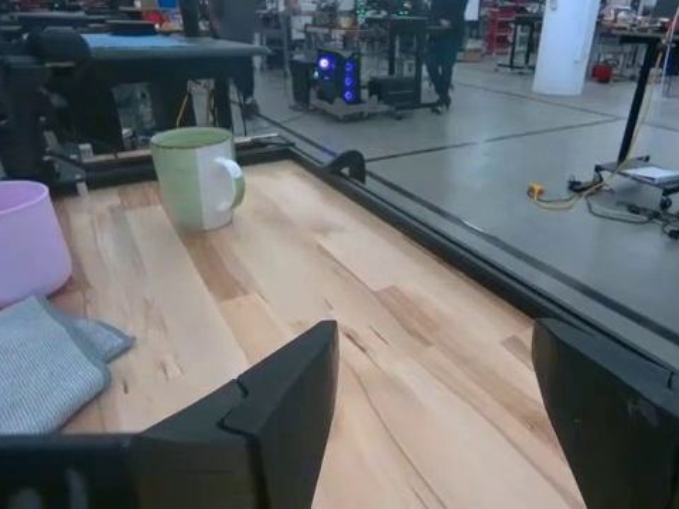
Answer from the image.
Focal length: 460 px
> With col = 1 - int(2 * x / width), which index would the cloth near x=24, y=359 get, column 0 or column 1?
Column 1
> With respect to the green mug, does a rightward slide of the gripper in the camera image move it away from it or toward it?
Away from it
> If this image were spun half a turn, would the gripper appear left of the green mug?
Yes
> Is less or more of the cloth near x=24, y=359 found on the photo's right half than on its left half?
Less
